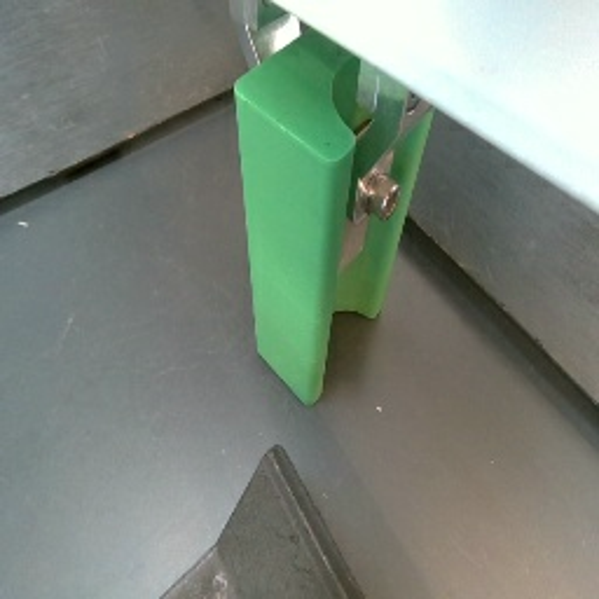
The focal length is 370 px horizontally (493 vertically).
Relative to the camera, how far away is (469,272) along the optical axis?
0.595ft

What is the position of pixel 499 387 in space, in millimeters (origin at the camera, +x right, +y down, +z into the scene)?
(94, 29, 166)

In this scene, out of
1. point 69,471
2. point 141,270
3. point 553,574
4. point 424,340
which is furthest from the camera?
point 141,270

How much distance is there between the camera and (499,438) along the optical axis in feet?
0.507

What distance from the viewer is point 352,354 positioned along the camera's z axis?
17.6cm

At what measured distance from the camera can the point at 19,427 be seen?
0.162 metres

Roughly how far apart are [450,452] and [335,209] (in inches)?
3.79

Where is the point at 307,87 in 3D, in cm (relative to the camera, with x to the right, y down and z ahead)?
(0.5, -4.8, 11.0)

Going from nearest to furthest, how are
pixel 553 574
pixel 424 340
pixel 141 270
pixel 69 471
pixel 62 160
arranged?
pixel 553 574
pixel 69 471
pixel 424 340
pixel 141 270
pixel 62 160

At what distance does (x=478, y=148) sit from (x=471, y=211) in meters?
0.024

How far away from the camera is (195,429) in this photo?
0.160 m

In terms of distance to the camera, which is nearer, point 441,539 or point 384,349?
point 441,539

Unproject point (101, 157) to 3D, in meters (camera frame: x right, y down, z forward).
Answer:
(-0.130, -0.074, 0.249)

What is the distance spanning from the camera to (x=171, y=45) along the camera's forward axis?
10.05 inches

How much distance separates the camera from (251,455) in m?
0.154

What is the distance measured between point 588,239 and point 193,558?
0.188 metres

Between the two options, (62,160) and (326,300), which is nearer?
(326,300)

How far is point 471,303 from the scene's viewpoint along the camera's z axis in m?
0.189

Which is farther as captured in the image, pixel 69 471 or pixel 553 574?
pixel 69 471

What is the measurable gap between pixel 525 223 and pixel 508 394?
60 millimetres

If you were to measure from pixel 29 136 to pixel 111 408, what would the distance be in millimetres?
152

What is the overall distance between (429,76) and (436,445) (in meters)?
0.120

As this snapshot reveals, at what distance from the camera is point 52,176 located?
0.233 metres
